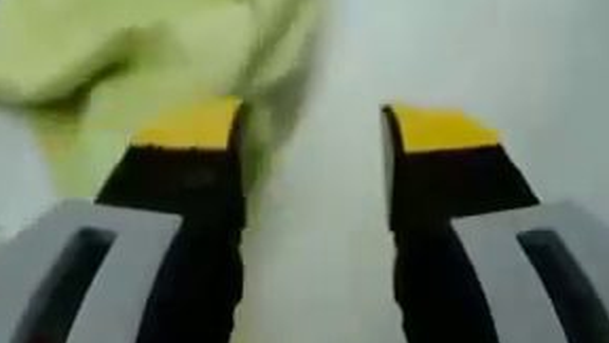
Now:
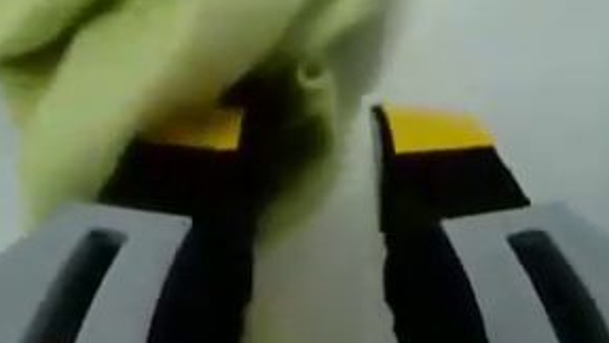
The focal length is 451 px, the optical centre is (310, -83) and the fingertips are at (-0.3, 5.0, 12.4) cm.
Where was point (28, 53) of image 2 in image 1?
[54, 102]
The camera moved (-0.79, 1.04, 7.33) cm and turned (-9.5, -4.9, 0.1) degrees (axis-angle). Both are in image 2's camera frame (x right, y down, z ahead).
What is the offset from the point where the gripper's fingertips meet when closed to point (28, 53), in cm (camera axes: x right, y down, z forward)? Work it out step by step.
In image 1: (54, 102)
Lens distortion: too large to triangulate
Depth by eye ≈ 13.8 cm
Right of the camera ≈ -10.5 cm
Down from the camera ≈ 5.1 cm
From the fingertips = (right, down, depth) - fingertips = (-10.5, 5.1, 13.8) - (-0.3, 5.0, 12.4) = (-10.2, 0.1, 1.4) cm
Would closing now pinch that exact spot? no
